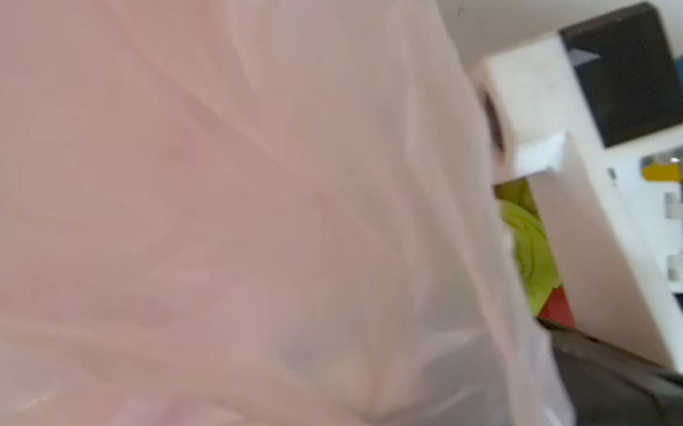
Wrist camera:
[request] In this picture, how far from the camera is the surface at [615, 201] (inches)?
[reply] 5.4 in
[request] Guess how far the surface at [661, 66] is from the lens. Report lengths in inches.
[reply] 5.6 in
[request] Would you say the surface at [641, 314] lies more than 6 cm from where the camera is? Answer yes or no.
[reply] Yes
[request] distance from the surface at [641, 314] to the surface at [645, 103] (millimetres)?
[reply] 50 mm
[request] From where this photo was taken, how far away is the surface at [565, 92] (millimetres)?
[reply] 141 mm
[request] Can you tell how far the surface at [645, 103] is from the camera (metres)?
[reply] 0.141 m
